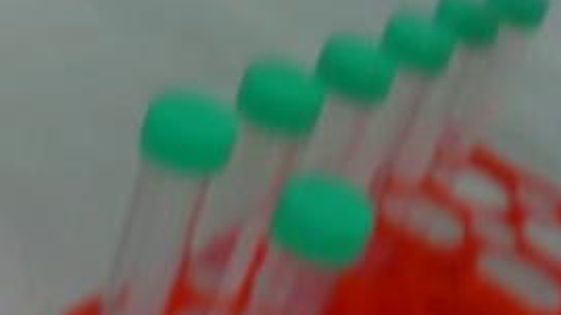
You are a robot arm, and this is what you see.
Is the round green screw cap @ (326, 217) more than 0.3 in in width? yes
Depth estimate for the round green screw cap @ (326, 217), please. 25.2 cm
